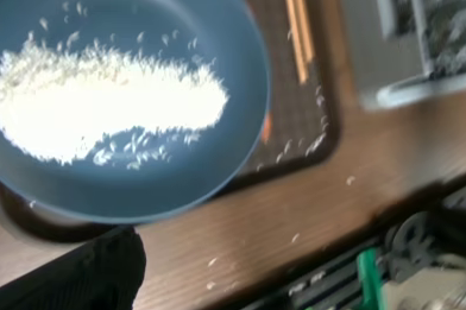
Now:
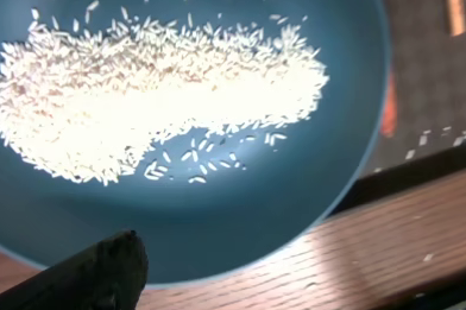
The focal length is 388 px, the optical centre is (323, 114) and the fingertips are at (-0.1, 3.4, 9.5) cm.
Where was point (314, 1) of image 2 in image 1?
[222, 50]
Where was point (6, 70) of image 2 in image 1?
[2, 70]
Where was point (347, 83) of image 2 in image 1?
[241, 104]
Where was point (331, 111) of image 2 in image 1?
[229, 121]
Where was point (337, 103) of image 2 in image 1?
[234, 116]
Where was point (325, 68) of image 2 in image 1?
[227, 90]
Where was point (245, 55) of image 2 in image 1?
[175, 78]
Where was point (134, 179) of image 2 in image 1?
[84, 163]
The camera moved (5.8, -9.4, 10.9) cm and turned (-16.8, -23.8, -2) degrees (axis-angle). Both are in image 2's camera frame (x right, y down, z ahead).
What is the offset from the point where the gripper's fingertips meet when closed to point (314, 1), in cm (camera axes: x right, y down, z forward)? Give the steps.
Same point in image 1: (222, 50)
Lens distortion: small
With the camera's turn undone = (222, 50) rotated by (16.8, 23.8, 2) degrees = (390, -76)
Parallax in y = -76 - 1 = -77 px
Pixels from centre = -76 - 114 = -190 px
Depth = (focal length * move down - pixels from centre * move ahead) / parallax = (388 * (-9.4) - (-190) * 10.9) / (-77) = (-3647.2 - (-2071)) / (-77) = -1576.2 / (-77) = 20.5 cm
Right of the camera = (x - centre x) * depth / focal length = (314 - 323) * 20.5 / 388 = -0.5 cm
Down from the camera = (y - centre y) * depth / focal length = (1 - 114) * 20.5 / 388 = -6.0 cm
From the fingertips = (right, down, depth) - fingertips = (-0.5, -6.0, 20.5) - (-0.1, 3.4, 9.5) = (-0.4, -9.4, 11.0) cm
Is that point where the fingertips would close? no
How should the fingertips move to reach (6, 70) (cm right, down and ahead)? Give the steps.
Same point in image 1: (2, 70)
Lens distortion: small
With the camera's turn undone = (2, 70) rotated by (16.8, 23.8, 2) degrees = (204, -39)
Parallax in x = 204 - 6 = 198 px
Pixels from centre = 204 - 323 = -119 px
Depth = (focal length * move right - pixels from centre * move ahead) / parallax = (388 * 5.8 - (-119) * 10.9) / 198 = (2250.4 - (-1297.1)) / 198 = 3547.5 / 198 = 17.9 cm
Right of the camera ≈ -14.9 cm
Down from the camera ≈ -2.1 cm
From the fingertips = (right, down, depth) - fingertips = (-14.9, -2.1, 17.9) - (-0.1, 3.4, 9.5) = (-14.8, -5.5, 8.4) cm
Is that point where the fingertips would close? no
